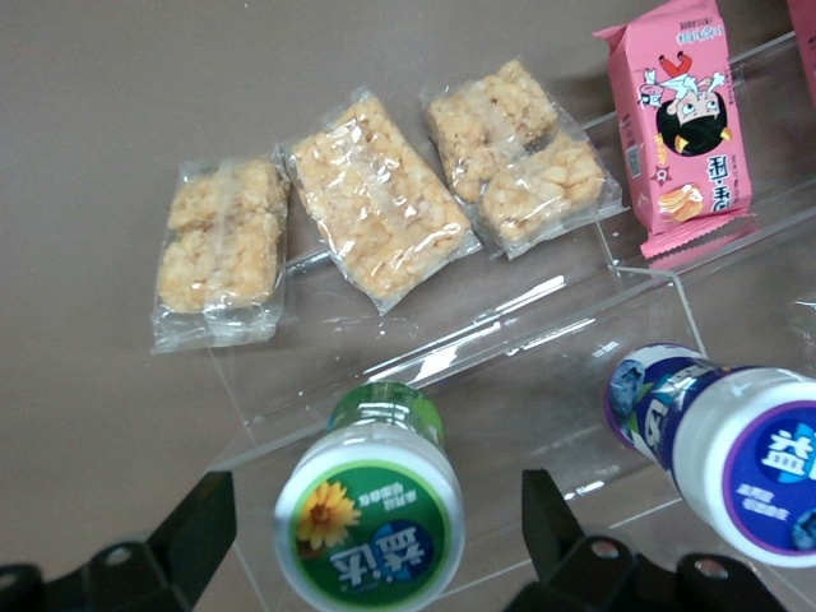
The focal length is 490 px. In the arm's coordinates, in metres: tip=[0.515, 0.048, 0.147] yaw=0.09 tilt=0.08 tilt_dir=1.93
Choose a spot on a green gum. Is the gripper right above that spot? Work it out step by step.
Green gum: at (375, 519)
Spot straight below the gripper: (382, 475)
Error right in the picture ≈ 0.000 m
Error up in the picture ≈ -0.004 m
Picture right, in the arm's axes = (cos(yaw), sin(yaw)) = (cos(0.09), sin(0.09)) = (0.996, 0.090)
Picture up, in the arm's axes = (-sin(yaw), cos(yaw)) = (-0.090, 0.996)
Move = error right · picture right + error up · picture up = 0.000 · (0.996, 0.090) + (-0.004) · (-0.090, 0.996) = (0.000, -0.004) m
New position = tip + move = (0.515, 0.048) + (0.000, -0.004) = (0.515, 0.044) m
Distance to move = √(0.000² + (-0.004)²) = 0.004 m
Lined up (within 0.02 m)? 0.004 < 0.02, so yes
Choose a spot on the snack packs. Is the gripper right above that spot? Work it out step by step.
Snack packs: at (371, 198)
Spot straight below the gripper: (382, 475)
Error right in the picture ≈ -0.015 m
Error up in the picture ≈ 0.106 m
Picture right, in the arm's axes = (cos(yaw), sin(yaw)) = (cos(0.09), sin(0.09)) = (0.996, 0.090)
Picture up, in the arm's axes = (-sin(yaw), cos(yaw)) = (-0.090, 0.996)
Move = error right · picture right + error up · picture up = -0.015 · (0.996, 0.090) + 0.106 · (-0.090, 0.996) = (-0.024, 0.104) m
New position = tip + move = (0.515, 0.048) + (-0.024, 0.104) = (0.491, 0.152) m
Distance to move = √((-0.024)² + 0.104²) = 0.107 m
Lined up (within 0.02 m)? 0.107 ≥ 0.02, so no
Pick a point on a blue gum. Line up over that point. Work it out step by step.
Blue gum: at (728, 453)
Spot straight below the gripper: (382, 475)
Error right in the picture ≈ 0.098 m
Error up in the picture ≈ 0.010 m
Picture right, in the arm's axes = (cos(yaw), sin(yaw)) = (cos(0.09), sin(0.09)) = (0.996, 0.090)
Picture up, in the arm's axes = (-sin(yaw), cos(yaw)) = (-0.090, 0.996)
Move = error right · picture right + error up · picture up = 0.098 · (0.996, 0.090) + 0.010 · (-0.090, 0.996) = (0.097, 0.019) m
New position = tip + move = (0.515, 0.048) + (0.097, 0.019) = (0.612, 0.067) m
Distance to move = √(0.097² + 0.019²) = 0.099 m
Lined up already (within 0.02 m)? 0.099 ≥ 0.02, so no
